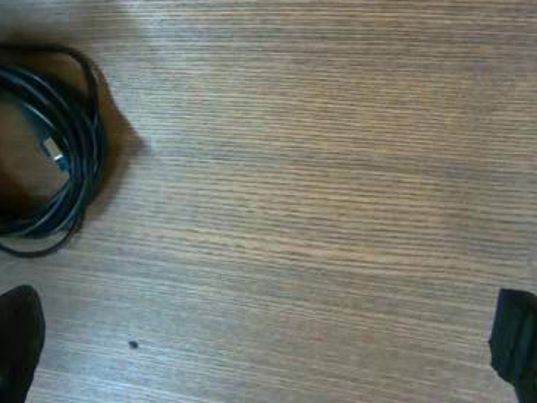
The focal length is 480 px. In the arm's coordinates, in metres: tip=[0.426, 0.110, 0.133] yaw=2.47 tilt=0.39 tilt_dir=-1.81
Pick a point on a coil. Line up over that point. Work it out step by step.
Coil: at (16, 154)
Going straight down, the gripper lands at: (325, 188)
Offset right in the picture ~ -0.175 m
Offset up in the picture ~ 0.011 m
Picture right, in the arm's axes = (cos(yaw), sin(yaw)) = (cos(2.47), sin(2.47)) = (-0.783, 0.622)
Picture up, in the arm's axes = (-sin(yaw), cos(yaw)) = (-0.622, -0.783)
Move = offset right * picture right + offset up * picture up = -0.175 * (-0.783, 0.622) + 0.011 * (-0.622, -0.783) = (0.130, -0.117) m
New position = tip + move = (0.426, 0.110) + (0.130, -0.117) = (0.556, -0.007) m
Length of the move = sqrt(0.130**2 + (-0.117)**2) = 0.175 m
Lined up to begin with (within 0.02 m)? 0.175 >= 0.02, so no
